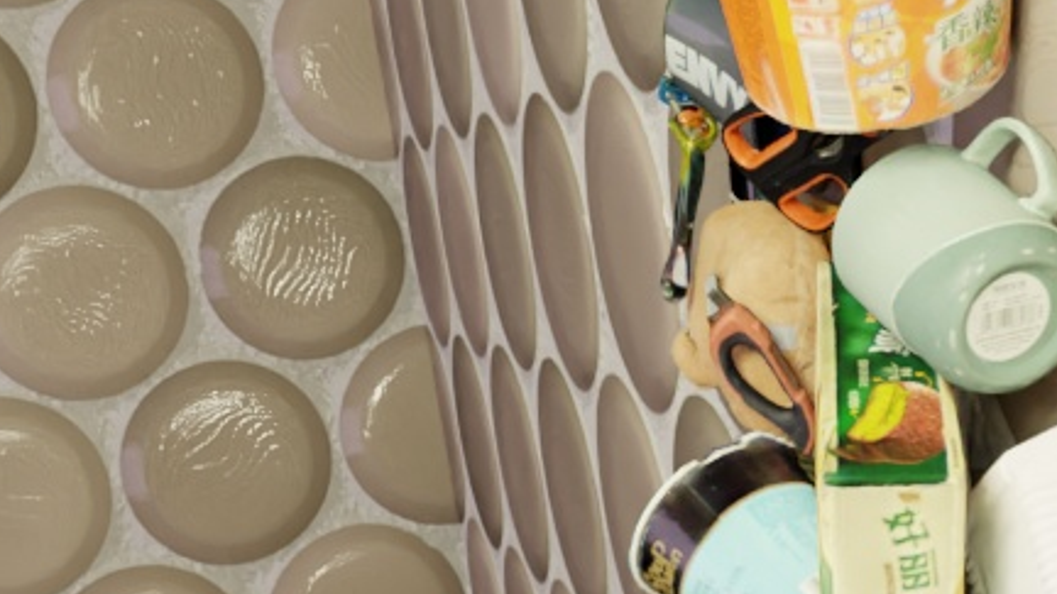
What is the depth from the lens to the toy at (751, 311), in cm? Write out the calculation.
Edges: (763, 201), (740, 427)
Physical size across the line of sight ≈ 13.4 cm
Size in the image = √((763 - 740)² + (427 - 201)²) = 227 px
Focal length ≈ 2250 px
Depth = focal length · physical size / size in the image = 2250 · 13.4 / 227 = 132.8 cm
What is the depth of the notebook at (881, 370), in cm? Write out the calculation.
Edges: (830, 255), (823, 480)
Physical size across the line of sight ≈ 12.5 cm
Size in the image = √((830 - 823)² + (480 - 255)²) = 225 px
Depth = focal length · physical size / size in the image = 2250 · 12.5 / 225 = 125.0 cm
